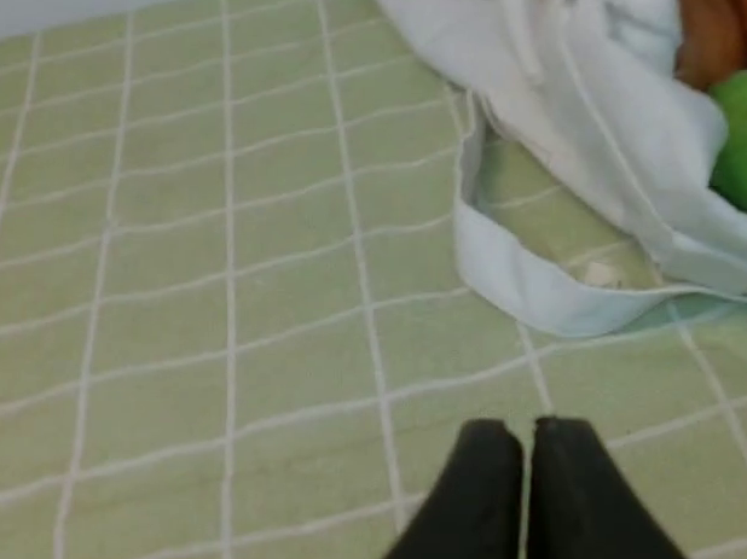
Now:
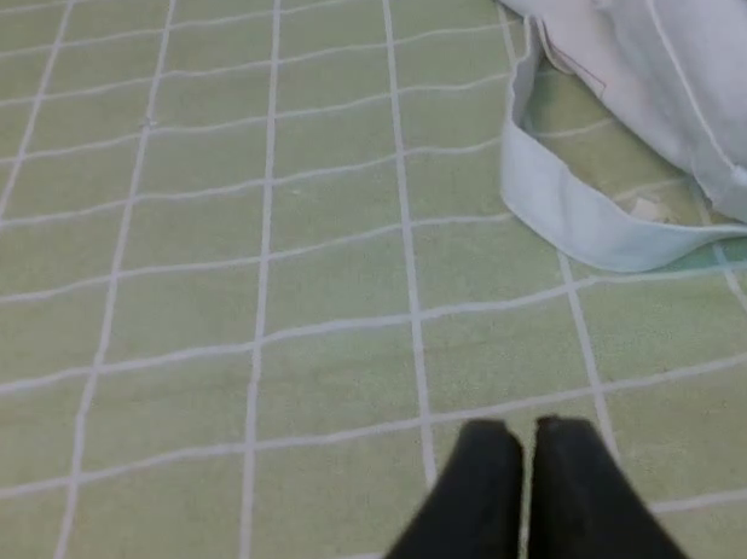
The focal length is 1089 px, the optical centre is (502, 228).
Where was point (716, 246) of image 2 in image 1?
[669, 304]
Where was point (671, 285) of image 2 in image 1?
[627, 347]
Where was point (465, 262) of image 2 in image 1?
[427, 340]
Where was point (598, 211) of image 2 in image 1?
[551, 281]
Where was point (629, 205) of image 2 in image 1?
[581, 271]
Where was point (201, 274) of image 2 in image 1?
[169, 373]
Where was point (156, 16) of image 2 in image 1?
[111, 115]
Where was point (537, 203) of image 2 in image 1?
[492, 277]
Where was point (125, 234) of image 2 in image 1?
[92, 339]
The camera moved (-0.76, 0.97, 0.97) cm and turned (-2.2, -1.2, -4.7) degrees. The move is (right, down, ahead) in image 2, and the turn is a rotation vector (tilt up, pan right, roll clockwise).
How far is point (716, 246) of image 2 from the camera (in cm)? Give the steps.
Match in image 1: (669, 304)
Lens distortion: small
Corrected for the turn = (669, 304) rotated by (2.2, 1.2, 4.7) degrees = (687, 277)
Shift in y = 277 − 246 = 31 px
Pixels from centre = 277 − 228 = 49 px
Depth = (focal length × move down − pixels from centre × move ahead) / shift = (1089 × 0.97 − 49 × 0.97) / 31 = (1056.33 − 47.53) / 31 = 1008.8 / 31 = 32.5 cm
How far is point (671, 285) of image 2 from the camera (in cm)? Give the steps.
Match in image 1: (627, 347)
Lens distortion: small
Corrected for the turn = (627, 347) rotated by (2.2, 1.2, 4.7) degrees = (641, 316)
Shift in y = 316 − 285 = 31 px
Pixels from centre = 316 − 228 = 88 px
Depth = (focal length × move down − pixels from centre × move ahead) / shift = (1089 × 0.97 − 88 × 0.97) / 31 = (1056.33 − 85.36) / 31 = 970.97 / 31 = 31.3 cm
